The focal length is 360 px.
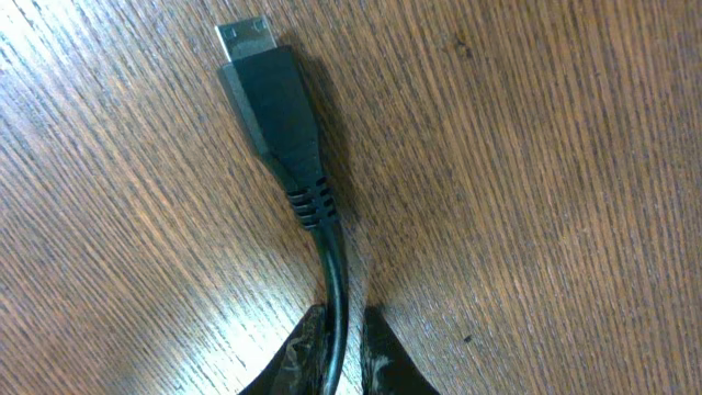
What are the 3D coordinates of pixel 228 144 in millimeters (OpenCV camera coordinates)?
(-29, -13, 84)

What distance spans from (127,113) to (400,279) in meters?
0.078

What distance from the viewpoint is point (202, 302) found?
95 millimetres

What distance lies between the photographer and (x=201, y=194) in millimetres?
87

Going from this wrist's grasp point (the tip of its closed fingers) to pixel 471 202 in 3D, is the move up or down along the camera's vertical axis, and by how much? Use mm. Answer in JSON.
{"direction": "up", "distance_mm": 33}

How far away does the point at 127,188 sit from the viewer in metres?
0.086

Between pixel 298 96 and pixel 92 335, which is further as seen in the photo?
pixel 92 335

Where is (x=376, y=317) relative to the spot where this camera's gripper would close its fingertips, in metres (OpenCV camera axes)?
(0.007, -0.004, -0.007)

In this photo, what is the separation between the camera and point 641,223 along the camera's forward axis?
0.095 metres

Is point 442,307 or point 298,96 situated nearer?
point 298,96

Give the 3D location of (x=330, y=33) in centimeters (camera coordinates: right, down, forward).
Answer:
(-0.5, -3.7, 7.9)

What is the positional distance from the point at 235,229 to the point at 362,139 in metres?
0.039

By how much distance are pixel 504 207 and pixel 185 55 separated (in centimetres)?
8.4

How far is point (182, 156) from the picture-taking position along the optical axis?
8.5 centimetres

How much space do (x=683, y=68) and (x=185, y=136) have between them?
0.119 metres

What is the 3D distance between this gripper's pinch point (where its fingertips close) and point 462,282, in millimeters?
33

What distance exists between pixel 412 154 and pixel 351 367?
0.064 metres

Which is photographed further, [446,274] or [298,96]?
[446,274]

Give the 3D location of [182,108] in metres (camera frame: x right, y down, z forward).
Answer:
(-0.039, -0.021, 0.082)

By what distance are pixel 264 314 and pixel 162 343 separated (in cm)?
3.0

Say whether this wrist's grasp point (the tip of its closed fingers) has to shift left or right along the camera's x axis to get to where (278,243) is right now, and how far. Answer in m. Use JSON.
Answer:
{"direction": "left", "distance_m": 0.018}

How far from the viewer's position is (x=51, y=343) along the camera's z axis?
0.097 metres

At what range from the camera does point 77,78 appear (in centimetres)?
7.9

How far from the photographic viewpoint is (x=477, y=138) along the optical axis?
0.284ft

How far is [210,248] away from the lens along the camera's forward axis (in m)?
0.091
